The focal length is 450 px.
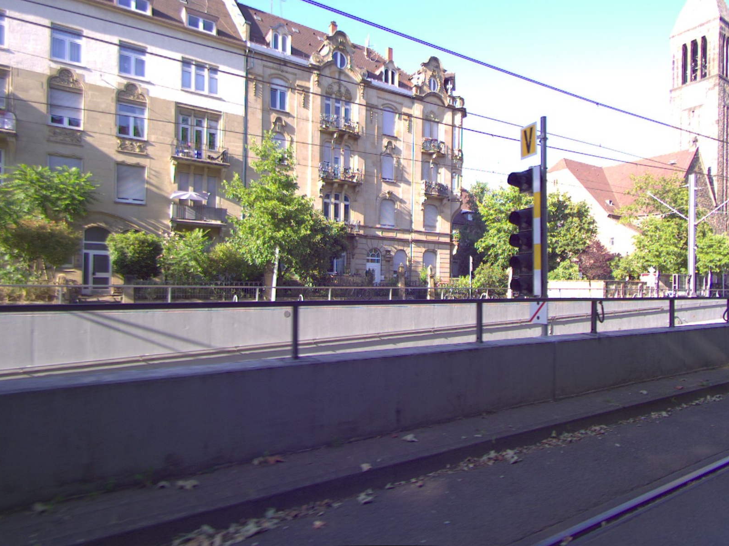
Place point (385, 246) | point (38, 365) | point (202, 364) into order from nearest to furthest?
point (38, 365), point (202, 364), point (385, 246)

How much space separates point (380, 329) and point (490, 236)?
61.0 feet

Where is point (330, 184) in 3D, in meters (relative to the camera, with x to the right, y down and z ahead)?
(-2.44, -6.19, 33.03)

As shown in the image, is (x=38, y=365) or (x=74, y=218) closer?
(x=38, y=365)

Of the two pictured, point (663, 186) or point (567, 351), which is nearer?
point (567, 351)

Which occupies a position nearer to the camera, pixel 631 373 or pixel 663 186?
pixel 631 373

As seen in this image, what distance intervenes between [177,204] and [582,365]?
26650 millimetres

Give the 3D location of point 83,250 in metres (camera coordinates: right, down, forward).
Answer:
(-15.74, -1.21, 26.21)

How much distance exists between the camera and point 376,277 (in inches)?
1398

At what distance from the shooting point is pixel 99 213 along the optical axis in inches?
1039

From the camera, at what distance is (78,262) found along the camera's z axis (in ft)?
85.1

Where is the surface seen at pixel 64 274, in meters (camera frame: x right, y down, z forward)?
(-16.16, 0.06, 25.30)

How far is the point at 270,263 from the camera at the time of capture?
25.8 meters

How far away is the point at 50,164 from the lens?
25.4 meters

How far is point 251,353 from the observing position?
11.2 metres

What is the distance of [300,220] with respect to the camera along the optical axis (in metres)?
22.1

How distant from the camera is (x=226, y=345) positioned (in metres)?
10.9

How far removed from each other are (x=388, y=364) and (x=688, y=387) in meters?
8.47

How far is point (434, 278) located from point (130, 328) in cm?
2754

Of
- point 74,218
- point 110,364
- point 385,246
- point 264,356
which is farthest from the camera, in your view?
point 385,246

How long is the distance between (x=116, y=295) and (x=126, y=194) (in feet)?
18.7

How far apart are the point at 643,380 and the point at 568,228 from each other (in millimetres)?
47354

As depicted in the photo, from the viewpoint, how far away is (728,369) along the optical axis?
6.80 meters
